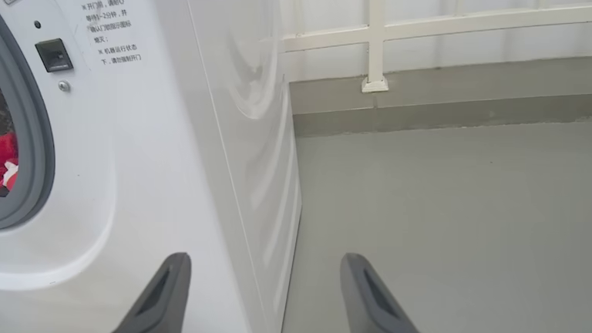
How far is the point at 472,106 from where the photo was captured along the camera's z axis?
3.108 feet

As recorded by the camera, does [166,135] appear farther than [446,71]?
No

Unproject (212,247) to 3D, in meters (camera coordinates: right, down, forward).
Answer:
(-0.072, 0.070, 0.316)

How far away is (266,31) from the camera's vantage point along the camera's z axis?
19.36 inches

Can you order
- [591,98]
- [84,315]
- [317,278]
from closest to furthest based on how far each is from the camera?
[84,315] < [317,278] < [591,98]

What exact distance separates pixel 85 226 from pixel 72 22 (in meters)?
0.198

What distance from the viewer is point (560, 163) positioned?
814mm

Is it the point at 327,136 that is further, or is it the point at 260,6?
the point at 327,136

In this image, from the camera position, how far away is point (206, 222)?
0.988ft

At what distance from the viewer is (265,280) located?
1.463 ft

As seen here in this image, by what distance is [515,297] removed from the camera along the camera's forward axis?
55.8 centimetres

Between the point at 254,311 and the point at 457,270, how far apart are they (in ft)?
1.201

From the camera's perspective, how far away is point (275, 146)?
52.3 centimetres

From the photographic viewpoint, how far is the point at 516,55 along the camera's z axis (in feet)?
3.562

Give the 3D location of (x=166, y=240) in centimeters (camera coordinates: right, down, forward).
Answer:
(-11.3, 6.5, 31.7)

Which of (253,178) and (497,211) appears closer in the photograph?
(253,178)

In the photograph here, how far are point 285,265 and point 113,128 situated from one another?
390 millimetres

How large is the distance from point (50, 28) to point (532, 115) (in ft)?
3.247

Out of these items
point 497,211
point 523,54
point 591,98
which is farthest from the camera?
point 523,54

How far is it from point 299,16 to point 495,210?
0.642 meters

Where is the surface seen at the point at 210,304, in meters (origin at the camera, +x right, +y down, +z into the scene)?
(-0.086, 0.139, 0.360)

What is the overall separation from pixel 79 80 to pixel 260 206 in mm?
235

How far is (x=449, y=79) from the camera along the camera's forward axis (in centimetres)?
106.0
